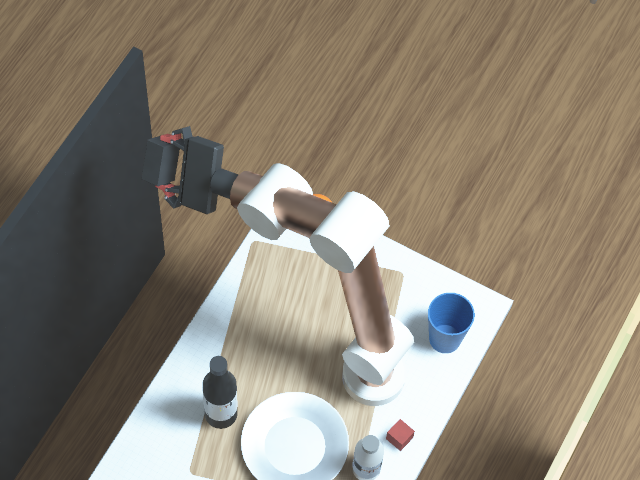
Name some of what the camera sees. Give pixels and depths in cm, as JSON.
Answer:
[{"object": "bottle", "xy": [220, 394], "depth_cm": 285.3}, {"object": "plate", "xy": [294, 439], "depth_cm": 297.8}]

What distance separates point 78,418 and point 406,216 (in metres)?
0.905

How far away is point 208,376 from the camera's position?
9.349ft

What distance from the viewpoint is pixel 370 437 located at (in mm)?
2852

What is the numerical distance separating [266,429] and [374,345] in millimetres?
282

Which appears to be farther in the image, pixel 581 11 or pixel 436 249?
pixel 581 11

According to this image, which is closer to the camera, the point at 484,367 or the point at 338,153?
the point at 484,367

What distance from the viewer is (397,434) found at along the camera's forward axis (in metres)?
2.955

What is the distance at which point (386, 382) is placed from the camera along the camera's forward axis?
2.995 meters

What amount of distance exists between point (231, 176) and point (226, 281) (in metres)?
0.365

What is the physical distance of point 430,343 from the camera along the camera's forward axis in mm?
3073

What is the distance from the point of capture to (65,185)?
3047 millimetres

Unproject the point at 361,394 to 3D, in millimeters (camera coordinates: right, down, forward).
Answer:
(75, 280, 2989)

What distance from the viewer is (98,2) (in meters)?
4.165

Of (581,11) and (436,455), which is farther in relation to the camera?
(581,11)

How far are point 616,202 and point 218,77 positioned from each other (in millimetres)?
1018

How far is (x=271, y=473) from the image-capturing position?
2.941 metres

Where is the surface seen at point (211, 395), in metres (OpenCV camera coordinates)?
(-0.188, 0.270, 2.859)
